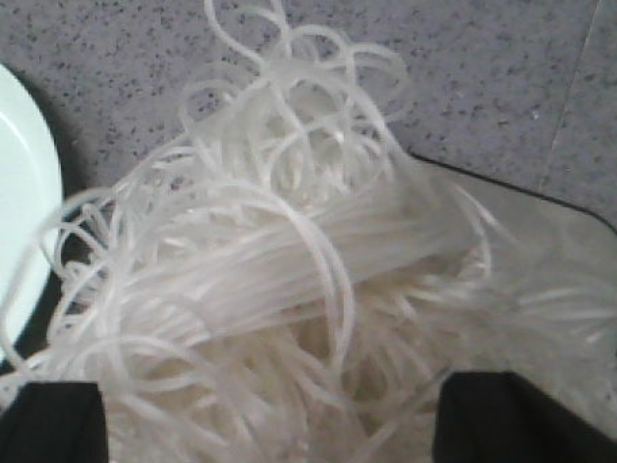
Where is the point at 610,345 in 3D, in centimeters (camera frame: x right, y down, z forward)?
(8.9, 3.4, 20.7)

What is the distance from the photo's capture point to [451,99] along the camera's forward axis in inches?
11.12

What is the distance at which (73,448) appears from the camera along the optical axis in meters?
0.083

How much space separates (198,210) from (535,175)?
0.157 metres

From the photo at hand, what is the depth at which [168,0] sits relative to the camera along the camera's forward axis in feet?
0.977

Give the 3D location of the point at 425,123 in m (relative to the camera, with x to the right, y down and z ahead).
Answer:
(0.047, -0.044, 0.277)

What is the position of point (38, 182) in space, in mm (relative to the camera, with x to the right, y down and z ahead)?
(-104, -19, 251)

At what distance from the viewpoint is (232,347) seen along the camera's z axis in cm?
14.5

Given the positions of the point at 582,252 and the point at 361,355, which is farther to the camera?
the point at 582,252

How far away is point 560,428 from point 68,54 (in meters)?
0.261

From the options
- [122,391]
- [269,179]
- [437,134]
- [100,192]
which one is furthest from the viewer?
[437,134]

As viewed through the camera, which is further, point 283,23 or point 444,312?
point 283,23

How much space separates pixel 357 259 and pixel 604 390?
0.087 m

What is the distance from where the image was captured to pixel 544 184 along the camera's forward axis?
268 millimetres

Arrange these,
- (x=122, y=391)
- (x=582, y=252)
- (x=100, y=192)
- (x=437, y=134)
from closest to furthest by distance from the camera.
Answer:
(x=122, y=391) < (x=582, y=252) < (x=100, y=192) < (x=437, y=134)

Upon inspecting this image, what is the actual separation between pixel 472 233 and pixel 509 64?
12.1cm

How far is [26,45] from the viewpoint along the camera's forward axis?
0.285 metres

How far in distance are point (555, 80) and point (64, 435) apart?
0.259 meters

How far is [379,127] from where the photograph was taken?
20.0cm

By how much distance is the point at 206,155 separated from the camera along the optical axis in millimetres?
173

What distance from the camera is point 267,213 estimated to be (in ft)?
0.520

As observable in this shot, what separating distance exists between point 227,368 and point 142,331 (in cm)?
2.2
